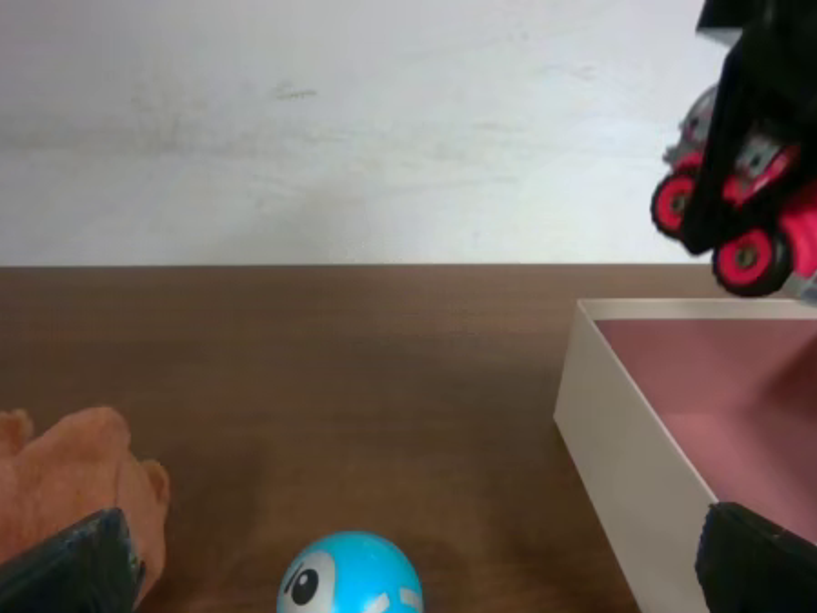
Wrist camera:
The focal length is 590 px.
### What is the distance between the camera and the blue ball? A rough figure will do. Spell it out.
Nine inches.

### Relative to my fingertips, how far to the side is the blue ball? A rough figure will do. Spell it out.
One inch to the left.

